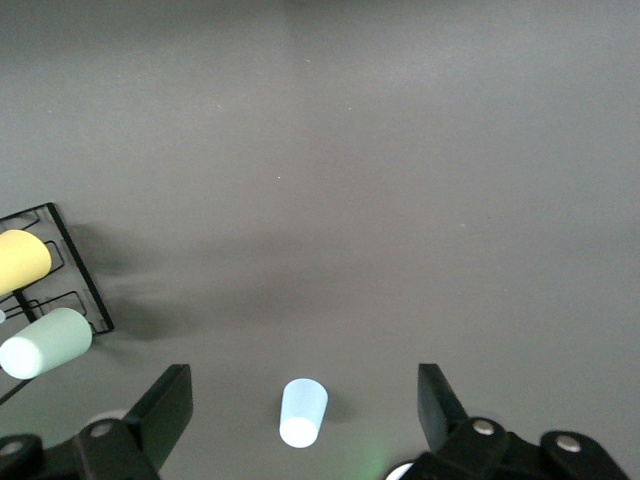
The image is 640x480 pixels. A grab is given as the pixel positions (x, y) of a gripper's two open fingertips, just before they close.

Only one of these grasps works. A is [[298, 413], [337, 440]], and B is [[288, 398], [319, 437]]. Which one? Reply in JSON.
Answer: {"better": "B", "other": "finger_hits_object"}

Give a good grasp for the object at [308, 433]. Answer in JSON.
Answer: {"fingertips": [[275, 413], [326, 422]]}

